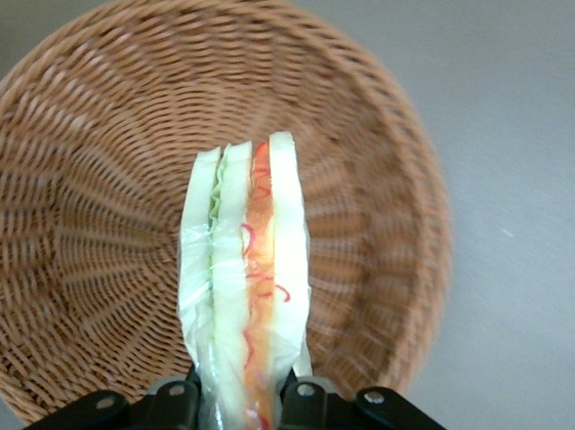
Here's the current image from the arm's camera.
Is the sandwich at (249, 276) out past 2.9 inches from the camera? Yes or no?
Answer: Yes
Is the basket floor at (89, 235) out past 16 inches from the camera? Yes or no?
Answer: No
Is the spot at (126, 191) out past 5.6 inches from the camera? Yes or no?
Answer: Yes
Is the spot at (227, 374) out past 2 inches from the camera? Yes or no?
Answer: Yes
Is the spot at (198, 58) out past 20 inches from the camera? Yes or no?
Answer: No
